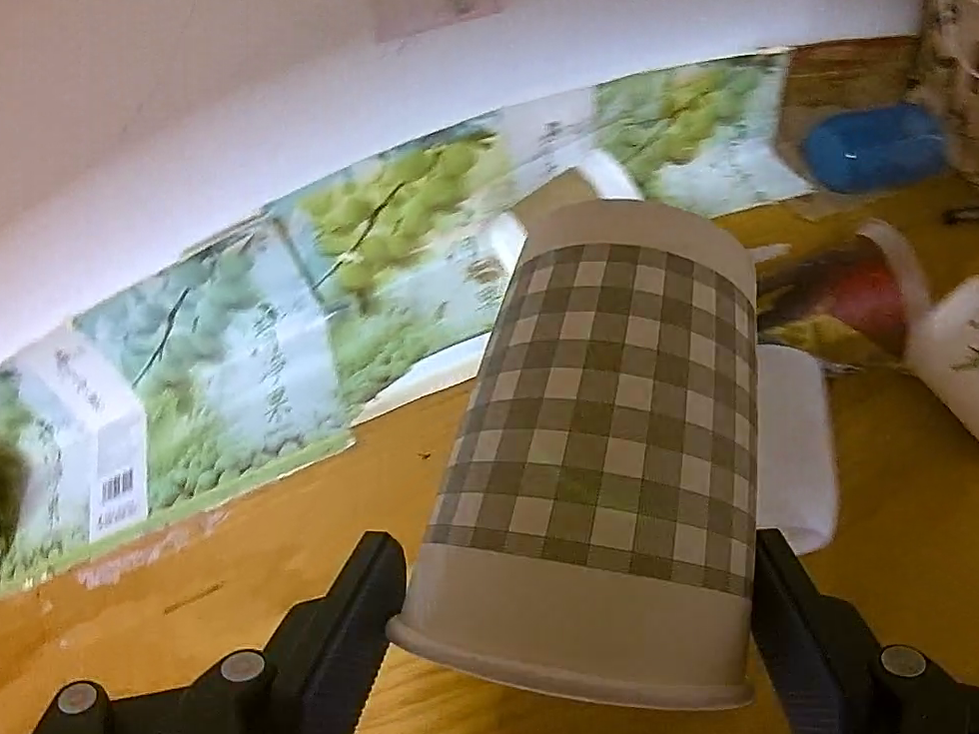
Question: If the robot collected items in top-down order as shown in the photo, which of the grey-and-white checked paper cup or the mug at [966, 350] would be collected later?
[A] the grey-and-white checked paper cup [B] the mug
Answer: A

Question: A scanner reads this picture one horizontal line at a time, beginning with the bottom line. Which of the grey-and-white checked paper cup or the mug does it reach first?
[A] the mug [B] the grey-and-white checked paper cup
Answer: B

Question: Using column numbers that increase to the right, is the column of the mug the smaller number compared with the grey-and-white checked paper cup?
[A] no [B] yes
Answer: A

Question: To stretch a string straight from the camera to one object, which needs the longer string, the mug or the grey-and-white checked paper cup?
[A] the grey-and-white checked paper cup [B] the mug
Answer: B

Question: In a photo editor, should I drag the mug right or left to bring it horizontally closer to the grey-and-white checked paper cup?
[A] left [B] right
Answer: A

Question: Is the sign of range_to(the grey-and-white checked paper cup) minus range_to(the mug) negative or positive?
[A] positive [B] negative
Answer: B

